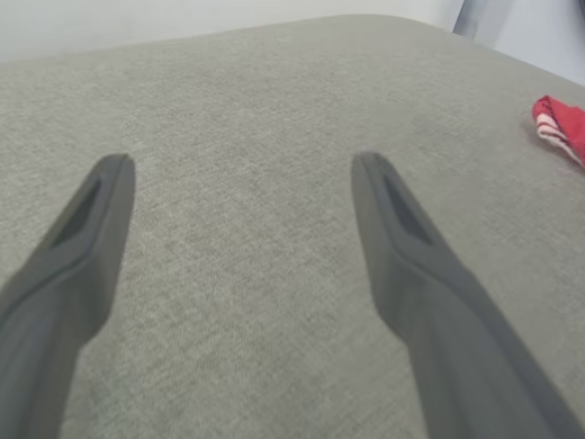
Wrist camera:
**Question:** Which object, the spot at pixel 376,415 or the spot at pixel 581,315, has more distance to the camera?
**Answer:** the spot at pixel 581,315

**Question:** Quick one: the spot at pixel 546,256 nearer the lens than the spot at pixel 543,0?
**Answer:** yes

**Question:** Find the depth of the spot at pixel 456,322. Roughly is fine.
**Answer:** 3 inches

